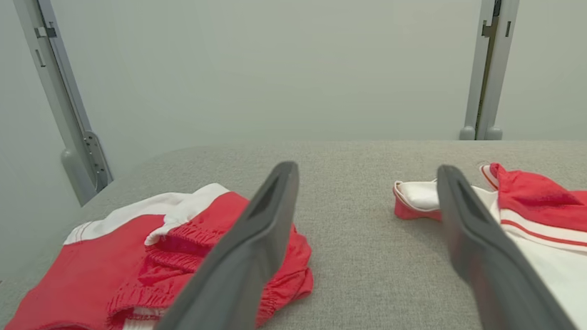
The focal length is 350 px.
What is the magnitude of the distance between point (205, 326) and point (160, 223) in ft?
1.00

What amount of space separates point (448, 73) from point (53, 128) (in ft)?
2.92

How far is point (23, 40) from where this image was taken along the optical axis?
748mm

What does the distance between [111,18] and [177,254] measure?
75.5cm

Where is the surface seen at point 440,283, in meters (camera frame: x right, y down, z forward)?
(0.115, 0.094, 0.260)

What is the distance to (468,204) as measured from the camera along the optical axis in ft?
0.27

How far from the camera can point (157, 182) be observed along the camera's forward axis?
0.47 m

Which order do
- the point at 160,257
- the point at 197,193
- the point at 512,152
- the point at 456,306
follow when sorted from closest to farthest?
the point at 456,306 < the point at 160,257 < the point at 197,193 < the point at 512,152

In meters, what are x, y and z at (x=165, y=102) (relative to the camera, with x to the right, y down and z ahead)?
(-0.313, -0.156, 0.926)

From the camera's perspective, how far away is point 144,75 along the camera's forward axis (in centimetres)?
90.0

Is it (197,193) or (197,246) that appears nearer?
(197,246)

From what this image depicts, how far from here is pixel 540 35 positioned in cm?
69.8

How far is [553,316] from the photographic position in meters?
0.05

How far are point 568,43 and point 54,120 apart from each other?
116.3 cm

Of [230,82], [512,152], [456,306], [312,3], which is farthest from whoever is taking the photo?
[230,82]

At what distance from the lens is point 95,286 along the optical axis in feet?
0.92

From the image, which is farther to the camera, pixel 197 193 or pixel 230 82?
pixel 230 82

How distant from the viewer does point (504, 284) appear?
0.205 feet

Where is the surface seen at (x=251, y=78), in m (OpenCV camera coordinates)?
(-0.098, -0.209, 0.863)

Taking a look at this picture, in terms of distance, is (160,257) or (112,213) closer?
(160,257)

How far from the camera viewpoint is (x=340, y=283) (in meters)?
0.28

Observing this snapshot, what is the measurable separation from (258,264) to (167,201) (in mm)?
329

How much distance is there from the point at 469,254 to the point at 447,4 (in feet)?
2.62
